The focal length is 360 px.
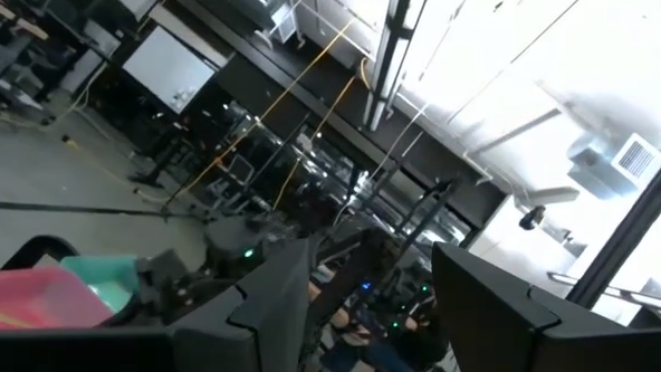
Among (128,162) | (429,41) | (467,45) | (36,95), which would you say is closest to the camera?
(467,45)

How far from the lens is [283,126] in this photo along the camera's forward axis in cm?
468.8

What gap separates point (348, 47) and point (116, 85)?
308.6cm

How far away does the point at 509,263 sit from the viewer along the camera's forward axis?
15.081 ft

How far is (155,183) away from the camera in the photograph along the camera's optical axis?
462.8 cm

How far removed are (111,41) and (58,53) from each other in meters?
0.53

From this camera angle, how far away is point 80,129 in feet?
15.07

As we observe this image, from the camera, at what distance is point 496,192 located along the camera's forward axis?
16.352ft

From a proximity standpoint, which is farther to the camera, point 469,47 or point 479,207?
point 479,207

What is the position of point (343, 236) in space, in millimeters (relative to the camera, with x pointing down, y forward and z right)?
(87, 621, 22)

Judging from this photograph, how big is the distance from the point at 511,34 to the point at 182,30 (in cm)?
390.9

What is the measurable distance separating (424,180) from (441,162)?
352 mm

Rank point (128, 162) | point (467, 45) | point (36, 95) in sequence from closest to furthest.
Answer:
point (467, 45), point (36, 95), point (128, 162)

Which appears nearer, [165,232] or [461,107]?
[165,232]

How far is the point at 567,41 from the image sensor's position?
250.5cm

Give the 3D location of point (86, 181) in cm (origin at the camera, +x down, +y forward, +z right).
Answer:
(-4.0, 333.1, -223.6)

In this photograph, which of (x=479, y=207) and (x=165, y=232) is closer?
(x=165, y=232)

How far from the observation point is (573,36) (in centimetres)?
243.9

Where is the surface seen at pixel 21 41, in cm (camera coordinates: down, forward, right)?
(-124.1, 316.7, -266.1)

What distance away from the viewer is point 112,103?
4820mm

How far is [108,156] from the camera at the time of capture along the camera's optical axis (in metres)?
4.40

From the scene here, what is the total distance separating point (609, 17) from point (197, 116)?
393.0 cm

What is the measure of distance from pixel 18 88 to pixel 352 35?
347.6 centimetres
